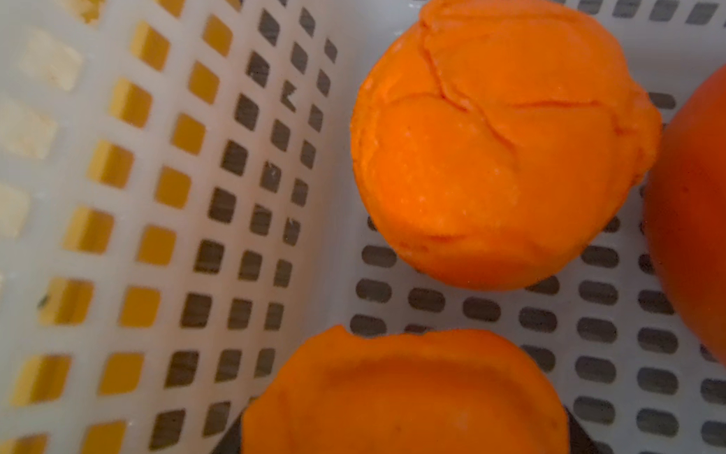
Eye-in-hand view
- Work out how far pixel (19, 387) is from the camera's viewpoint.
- Around 0.083 metres.
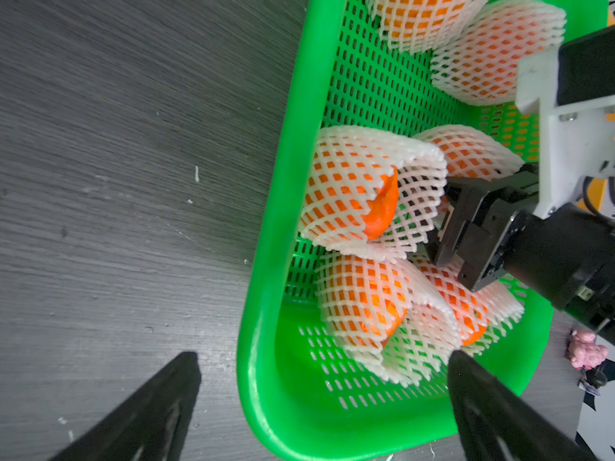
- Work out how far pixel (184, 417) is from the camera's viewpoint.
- Around 0.092 metres.
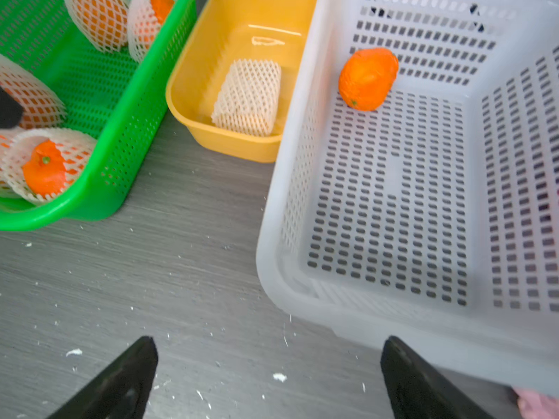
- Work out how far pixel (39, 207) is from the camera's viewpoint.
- Around 0.185 metres.
